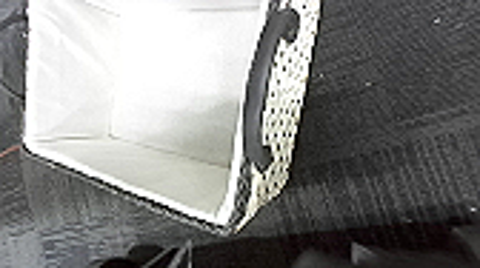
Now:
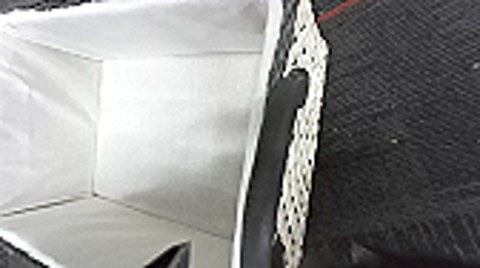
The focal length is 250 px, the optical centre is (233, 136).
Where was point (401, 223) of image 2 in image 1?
[368, 150]
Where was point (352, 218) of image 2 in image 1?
[330, 148]
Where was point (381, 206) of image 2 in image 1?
[353, 137]
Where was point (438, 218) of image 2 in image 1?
[396, 144]
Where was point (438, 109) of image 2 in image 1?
[404, 57]
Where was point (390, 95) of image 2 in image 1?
[367, 46]
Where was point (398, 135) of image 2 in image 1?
[371, 78]
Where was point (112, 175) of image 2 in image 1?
[128, 118]
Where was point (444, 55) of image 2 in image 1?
[413, 12]
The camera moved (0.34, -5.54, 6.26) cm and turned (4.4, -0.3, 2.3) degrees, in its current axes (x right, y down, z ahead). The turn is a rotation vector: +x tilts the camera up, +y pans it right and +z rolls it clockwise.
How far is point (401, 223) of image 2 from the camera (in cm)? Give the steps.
Same point in image 1: (368, 150)
Lens distortion: small
Without the rotation = (368, 150) rotated by (-4.4, 0.3, -2.3) degrees = (371, 164)
Disparity in y = 164 - 223 = -59 px
Pixels from centre = 164 - 136 = 28 px
Depth = (focal length × move down - pixels from centre × move ahead) / disparity = (250 × (-5.54) - 28 × 6.26) / (-59) = (-1385 - 175.28) / (-59) = -1560.28 / (-59) = 26.4 cm
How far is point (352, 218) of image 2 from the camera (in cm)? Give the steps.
Same point in image 1: (330, 148)
Lens distortion: small
Without the rotation = (330, 148) rotated by (-4.4, 0.3, -2.3) degrees = (333, 163)
Disparity in y = 163 - 218 = -55 px
Pixels from centre = 163 - 136 = 27 px
Depth = (focal length × move down - pixels from centre × move ahead) / disparity = (250 × (-5.54) - 27 × 6.26) / (-55) = (-1385 - 169.02) / (-55) = -1554.02 / (-55) = 28.3 cm
